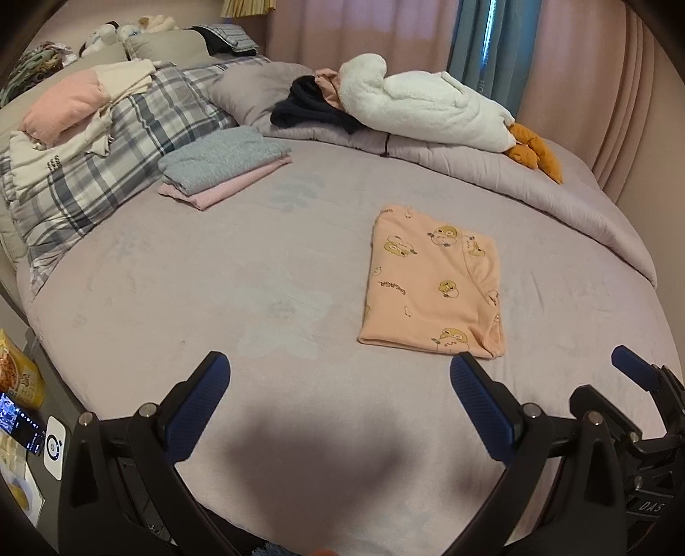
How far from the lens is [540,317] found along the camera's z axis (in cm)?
30.8

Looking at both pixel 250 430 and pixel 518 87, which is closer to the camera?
pixel 250 430

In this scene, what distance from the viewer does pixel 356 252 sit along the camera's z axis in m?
0.369

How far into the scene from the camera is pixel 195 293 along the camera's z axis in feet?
0.972

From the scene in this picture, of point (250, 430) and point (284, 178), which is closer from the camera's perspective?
point (250, 430)

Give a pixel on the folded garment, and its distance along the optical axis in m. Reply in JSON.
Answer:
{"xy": [432, 291], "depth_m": 0.304}

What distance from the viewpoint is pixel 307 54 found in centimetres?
104.0

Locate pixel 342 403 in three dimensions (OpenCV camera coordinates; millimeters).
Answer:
(0, 118, 225)

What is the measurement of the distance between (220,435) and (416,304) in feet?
0.818

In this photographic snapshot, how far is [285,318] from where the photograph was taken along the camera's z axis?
0.936 ft

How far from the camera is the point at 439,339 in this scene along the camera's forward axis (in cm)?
26.4

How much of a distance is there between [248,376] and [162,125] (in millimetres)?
650

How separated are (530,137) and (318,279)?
81.2cm

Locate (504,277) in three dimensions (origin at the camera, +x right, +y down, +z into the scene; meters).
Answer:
(0.260, -0.001, 0.360)

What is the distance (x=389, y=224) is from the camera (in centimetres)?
38.2

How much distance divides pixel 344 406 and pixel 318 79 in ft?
2.286

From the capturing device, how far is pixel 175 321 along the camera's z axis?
0.869ft

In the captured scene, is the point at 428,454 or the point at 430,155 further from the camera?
the point at 430,155
